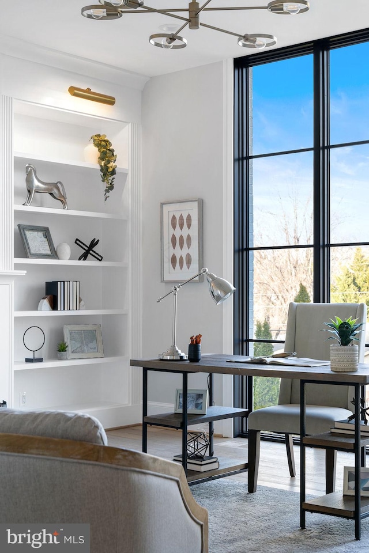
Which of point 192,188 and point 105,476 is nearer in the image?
point 105,476

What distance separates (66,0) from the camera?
4.38 meters

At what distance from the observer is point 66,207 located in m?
5.67

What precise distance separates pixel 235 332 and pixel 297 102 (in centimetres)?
188

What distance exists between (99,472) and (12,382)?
369 cm

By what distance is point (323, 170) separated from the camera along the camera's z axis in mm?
5152

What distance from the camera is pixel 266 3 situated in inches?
178

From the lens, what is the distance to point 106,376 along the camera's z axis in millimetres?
6223

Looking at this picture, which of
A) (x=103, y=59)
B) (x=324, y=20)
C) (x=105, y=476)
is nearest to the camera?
(x=105, y=476)

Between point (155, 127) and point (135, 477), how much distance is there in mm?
4857

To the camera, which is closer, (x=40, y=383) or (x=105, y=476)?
(x=105, y=476)

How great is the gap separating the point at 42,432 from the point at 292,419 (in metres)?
2.23

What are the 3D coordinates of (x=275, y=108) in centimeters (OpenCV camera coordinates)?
(72, -133, 538)

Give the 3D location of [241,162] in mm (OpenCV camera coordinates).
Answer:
(467, -937, 5578)

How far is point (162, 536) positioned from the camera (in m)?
1.67

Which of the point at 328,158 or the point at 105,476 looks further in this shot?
the point at 328,158

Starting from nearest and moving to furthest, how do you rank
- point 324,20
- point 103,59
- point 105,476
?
1. point 105,476
2. point 324,20
3. point 103,59

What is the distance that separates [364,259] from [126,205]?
221 cm

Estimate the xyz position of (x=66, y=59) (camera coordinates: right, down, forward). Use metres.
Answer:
(-0.96, -1.76, 5.49)

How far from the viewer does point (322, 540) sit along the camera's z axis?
3.03 m

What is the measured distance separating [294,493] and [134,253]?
2.90 meters

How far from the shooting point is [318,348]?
4.06 m

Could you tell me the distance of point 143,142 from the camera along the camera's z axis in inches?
244
